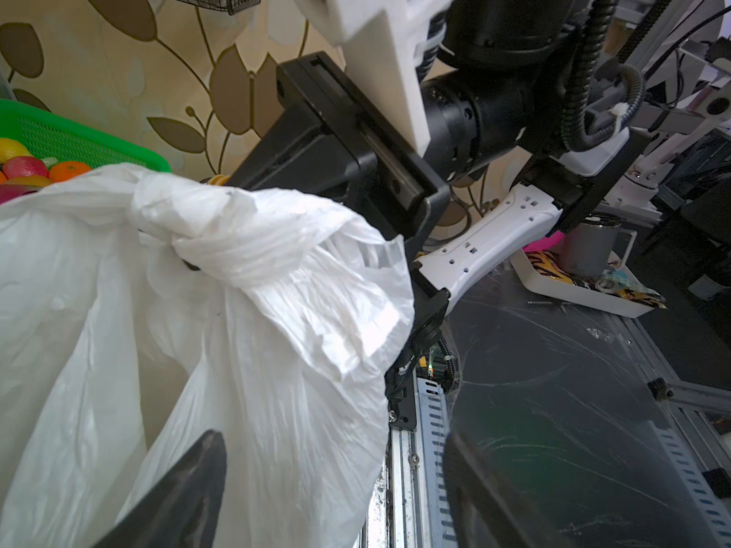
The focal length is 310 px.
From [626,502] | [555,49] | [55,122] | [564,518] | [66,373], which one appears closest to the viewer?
[66,373]

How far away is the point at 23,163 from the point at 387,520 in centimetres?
69.7

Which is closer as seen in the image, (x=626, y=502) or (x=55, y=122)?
(x=626, y=502)

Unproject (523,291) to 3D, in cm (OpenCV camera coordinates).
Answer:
(30.9, 3.1, 64.3)

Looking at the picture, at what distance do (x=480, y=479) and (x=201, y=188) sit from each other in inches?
4.14

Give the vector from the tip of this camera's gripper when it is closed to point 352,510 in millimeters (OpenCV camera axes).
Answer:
(5, 26, 13)

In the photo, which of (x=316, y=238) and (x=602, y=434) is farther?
(x=602, y=434)

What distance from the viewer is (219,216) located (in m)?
0.085

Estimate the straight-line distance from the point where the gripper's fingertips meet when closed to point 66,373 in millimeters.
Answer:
100

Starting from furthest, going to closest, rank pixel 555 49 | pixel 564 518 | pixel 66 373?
pixel 564 518, pixel 555 49, pixel 66 373

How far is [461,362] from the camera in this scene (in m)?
0.485

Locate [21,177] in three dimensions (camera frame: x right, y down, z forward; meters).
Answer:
(-0.507, -0.134, 0.400)

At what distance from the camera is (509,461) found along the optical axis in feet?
1.331

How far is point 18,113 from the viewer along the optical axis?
18.13 inches

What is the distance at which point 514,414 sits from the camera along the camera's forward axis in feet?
1.484

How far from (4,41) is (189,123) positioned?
0.313 meters

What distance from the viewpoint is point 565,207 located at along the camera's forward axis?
1.318 feet

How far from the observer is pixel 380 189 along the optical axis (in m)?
0.141

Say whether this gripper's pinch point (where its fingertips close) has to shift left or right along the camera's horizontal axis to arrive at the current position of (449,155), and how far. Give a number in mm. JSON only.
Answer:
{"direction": "right", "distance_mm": 52}

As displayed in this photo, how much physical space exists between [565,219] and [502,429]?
10.60 inches

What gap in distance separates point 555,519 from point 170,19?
2.720ft

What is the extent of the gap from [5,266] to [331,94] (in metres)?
0.143

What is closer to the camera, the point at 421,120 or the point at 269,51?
the point at 421,120

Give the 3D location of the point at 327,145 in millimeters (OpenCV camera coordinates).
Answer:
(-16, -49, 124)

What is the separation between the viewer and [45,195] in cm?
9.9

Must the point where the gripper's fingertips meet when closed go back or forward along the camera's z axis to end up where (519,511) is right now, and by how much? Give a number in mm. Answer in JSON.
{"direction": "back", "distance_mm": 27}

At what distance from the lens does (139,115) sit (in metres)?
0.543
